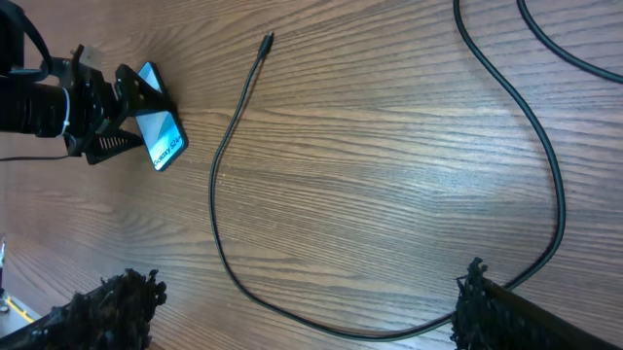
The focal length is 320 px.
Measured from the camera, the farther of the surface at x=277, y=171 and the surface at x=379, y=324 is the surface at x=277, y=171.
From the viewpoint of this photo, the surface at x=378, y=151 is 11.9in away.
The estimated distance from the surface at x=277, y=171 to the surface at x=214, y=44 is 7.8in.
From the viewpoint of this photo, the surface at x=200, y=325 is 16.3in away.
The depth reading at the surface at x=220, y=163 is 15.9in.
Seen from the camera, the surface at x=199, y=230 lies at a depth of 16.6in.
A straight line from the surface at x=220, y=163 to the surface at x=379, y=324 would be 10.3in long.
